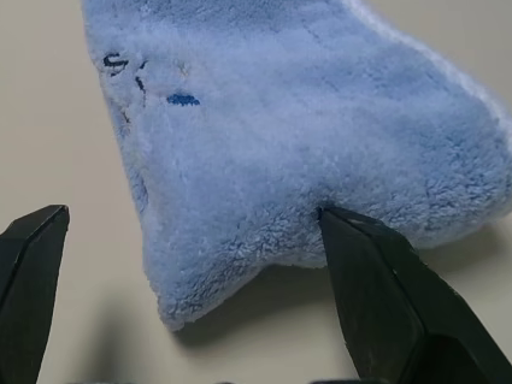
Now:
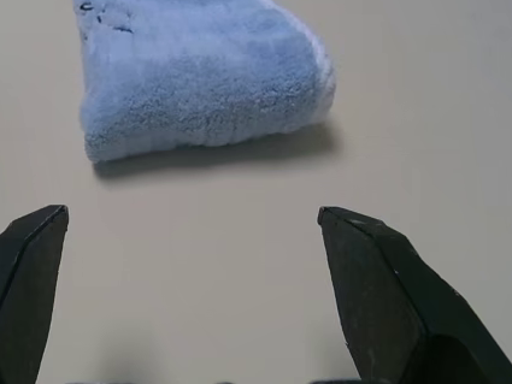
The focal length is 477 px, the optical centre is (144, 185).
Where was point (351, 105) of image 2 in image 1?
hidden
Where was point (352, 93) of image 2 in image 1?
hidden
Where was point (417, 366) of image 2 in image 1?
on the gripper
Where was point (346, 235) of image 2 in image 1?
on the gripper
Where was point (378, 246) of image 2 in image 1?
on the gripper
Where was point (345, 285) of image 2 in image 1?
on the gripper
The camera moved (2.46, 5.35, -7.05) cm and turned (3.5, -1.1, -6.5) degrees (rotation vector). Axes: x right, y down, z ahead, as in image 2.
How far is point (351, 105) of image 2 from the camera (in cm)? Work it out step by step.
In image 1: hidden, so can't triangulate
Depth ≈ 21.8 cm
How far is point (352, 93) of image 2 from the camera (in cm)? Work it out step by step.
In image 1: hidden, so can't triangulate
Depth ≈ 22.4 cm
